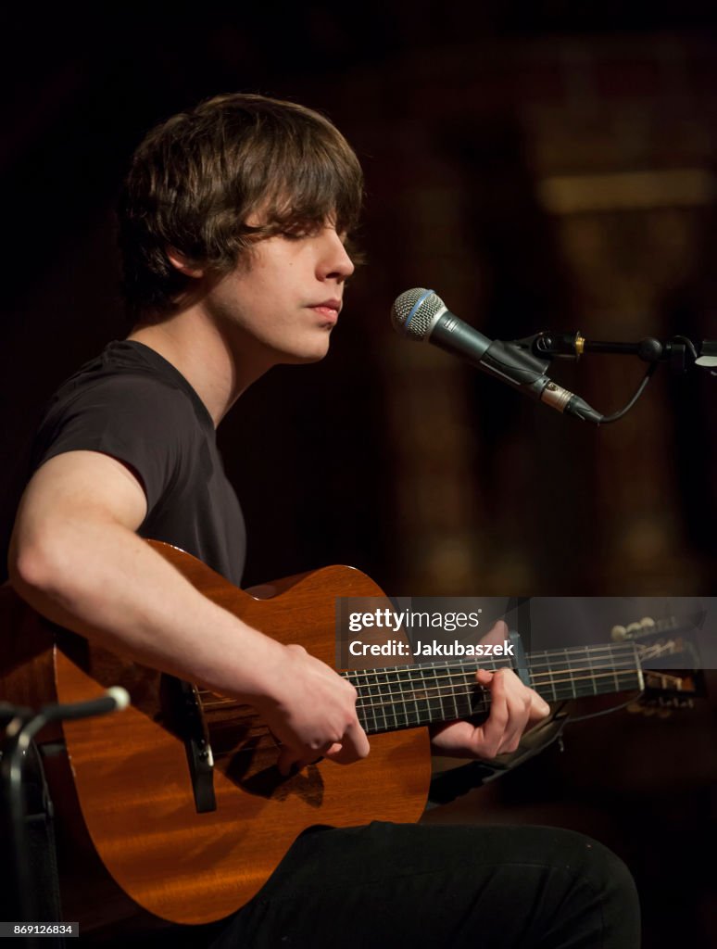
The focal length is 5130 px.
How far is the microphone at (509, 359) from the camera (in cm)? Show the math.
Edges: (392, 310), (601, 415)
Actual size across the view: about 20.6 cm
Apparent size = sqrt((601 - 392)^2 + (415 - 310)^2) = 234 px
Depth = focal length * actual size / apparent size = 5130 * 20.6 / 234 = 451.6 cm
